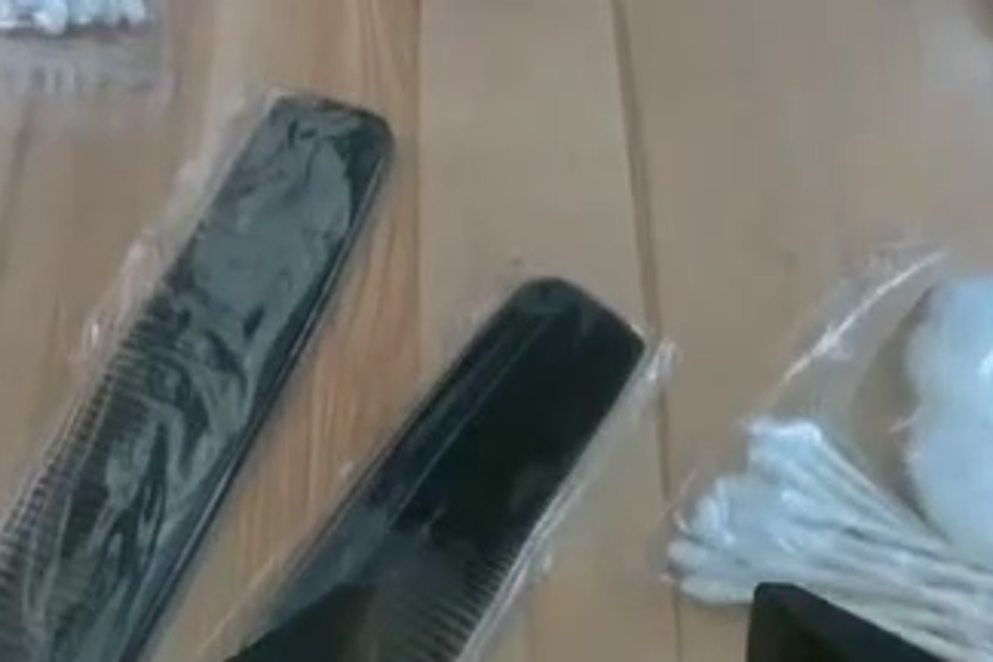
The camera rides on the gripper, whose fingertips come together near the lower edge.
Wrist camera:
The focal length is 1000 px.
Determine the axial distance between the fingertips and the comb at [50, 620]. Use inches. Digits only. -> 1.6
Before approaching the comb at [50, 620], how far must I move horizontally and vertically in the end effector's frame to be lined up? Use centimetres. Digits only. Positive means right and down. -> -7.9, 2.2
